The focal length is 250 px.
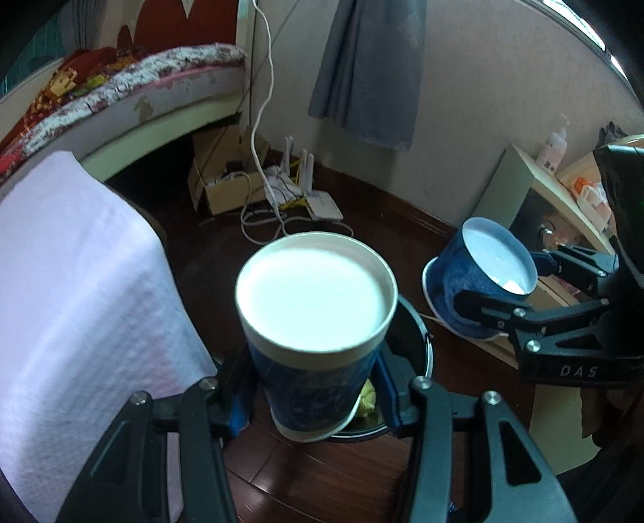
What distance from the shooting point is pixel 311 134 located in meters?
0.818

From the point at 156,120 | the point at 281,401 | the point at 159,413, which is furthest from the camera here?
the point at 156,120

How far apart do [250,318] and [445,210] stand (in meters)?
0.861

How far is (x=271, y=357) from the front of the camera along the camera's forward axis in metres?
0.071

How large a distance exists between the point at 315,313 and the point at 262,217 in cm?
75.8

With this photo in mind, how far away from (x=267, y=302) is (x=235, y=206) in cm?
78.2

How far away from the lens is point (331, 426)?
10.5 cm

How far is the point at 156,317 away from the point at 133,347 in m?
0.030

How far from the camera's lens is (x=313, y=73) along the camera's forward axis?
63.0 cm

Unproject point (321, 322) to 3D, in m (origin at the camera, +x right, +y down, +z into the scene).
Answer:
(0.002, 0.014, 0.070)

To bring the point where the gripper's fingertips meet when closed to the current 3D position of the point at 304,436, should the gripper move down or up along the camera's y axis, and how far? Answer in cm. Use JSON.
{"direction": "down", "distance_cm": 5.0}

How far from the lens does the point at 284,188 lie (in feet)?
2.726

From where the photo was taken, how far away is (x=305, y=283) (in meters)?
0.080

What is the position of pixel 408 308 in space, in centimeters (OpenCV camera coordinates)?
(13.8, 5.2, 34.3)

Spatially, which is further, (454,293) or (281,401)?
(454,293)

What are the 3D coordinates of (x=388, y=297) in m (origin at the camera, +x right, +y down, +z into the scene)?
(0.024, 0.008, 0.077)

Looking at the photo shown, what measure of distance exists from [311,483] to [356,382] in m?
0.476

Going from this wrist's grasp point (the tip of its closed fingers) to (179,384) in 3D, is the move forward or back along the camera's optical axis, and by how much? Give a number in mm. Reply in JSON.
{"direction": "forward", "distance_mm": 63}

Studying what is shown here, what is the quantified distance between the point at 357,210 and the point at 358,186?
96mm

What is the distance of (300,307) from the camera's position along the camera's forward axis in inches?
2.89

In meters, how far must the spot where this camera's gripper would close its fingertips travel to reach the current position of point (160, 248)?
0.116

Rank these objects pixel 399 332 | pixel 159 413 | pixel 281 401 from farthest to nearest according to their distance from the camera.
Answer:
pixel 399 332, pixel 281 401, pixel 159 413

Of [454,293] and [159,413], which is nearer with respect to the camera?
[159,413]

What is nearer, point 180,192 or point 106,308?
point 106,308

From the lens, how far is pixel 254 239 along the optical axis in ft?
2.376

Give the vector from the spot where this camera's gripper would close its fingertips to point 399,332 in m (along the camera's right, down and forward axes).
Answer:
(0.132, 0.059, 0.232)

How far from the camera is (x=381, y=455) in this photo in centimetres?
40.6
